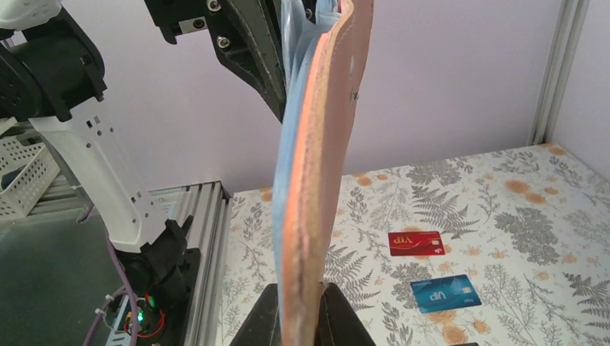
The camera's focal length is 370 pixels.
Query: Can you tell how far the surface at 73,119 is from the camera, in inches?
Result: Maybe 14.5 inches.
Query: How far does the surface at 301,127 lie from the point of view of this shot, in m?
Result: Its depth is about 0.068 metres.
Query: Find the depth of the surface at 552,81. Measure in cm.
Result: About 74.0 centimetres.
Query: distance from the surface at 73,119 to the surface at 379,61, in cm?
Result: 53.3 centimetres or so.
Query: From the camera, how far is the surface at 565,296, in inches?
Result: The surface at 565,296 sits about 19.7 inches away.
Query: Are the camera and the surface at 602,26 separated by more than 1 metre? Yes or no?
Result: no
